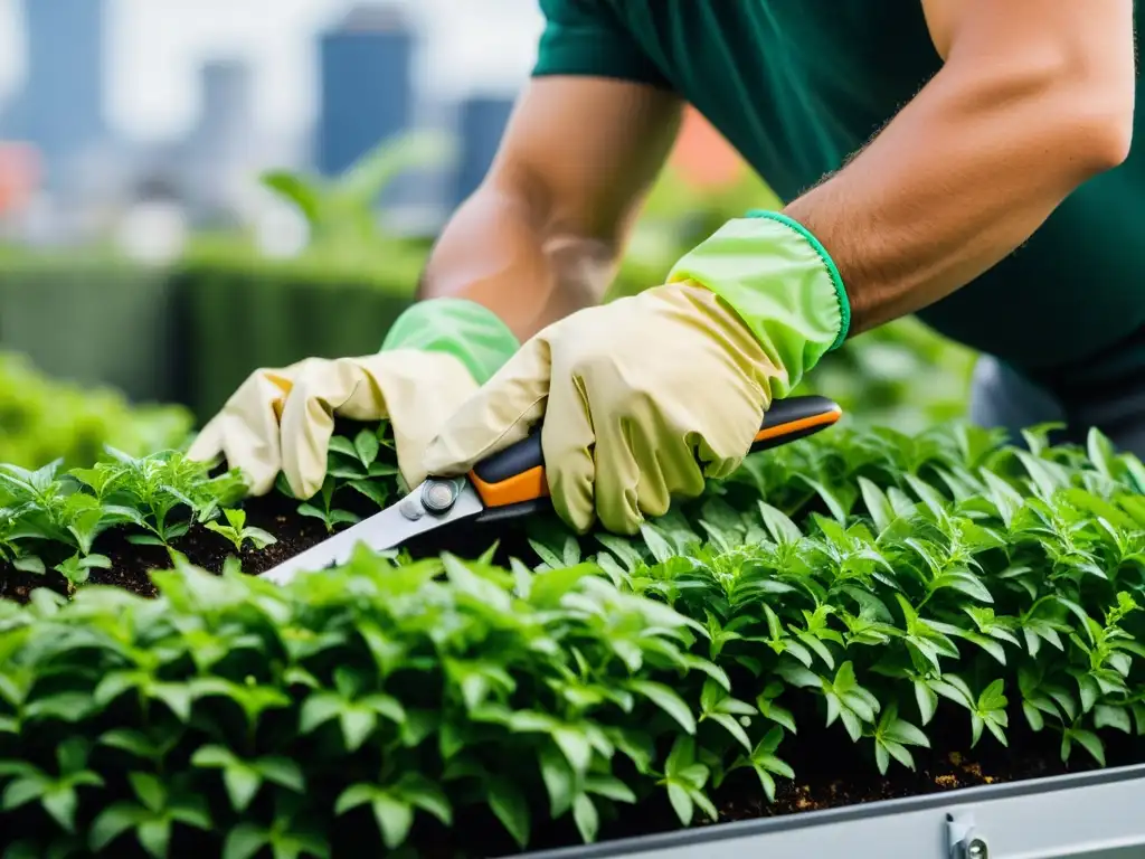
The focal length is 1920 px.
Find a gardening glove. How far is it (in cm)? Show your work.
Position in the image: (662, 375)
Edge pixels: (442, 474), (833, 272)
Apparent size = sqrt((833 - 442)^2 + (474 - 272)^2) = 440 px
True size: about 18.0 cm
Depth = focal length * true size / apparent size = 1920 * 18.0 / 440 = 78.5 cm
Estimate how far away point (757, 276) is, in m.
0.792
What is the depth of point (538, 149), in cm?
102.9
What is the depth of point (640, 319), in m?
0.781
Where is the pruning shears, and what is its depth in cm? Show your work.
Position in the image: (513, 488)
Edge pixels: (266, 575), (839, 406)
Apparent size = sqrt((839 - 266)^2 + (575 - 406)^2) = 597 px
True size: about 24.0 cm
Depth = focal length * true size / apparent size = 1920 * 24.0 / 597 = 77.2 cm
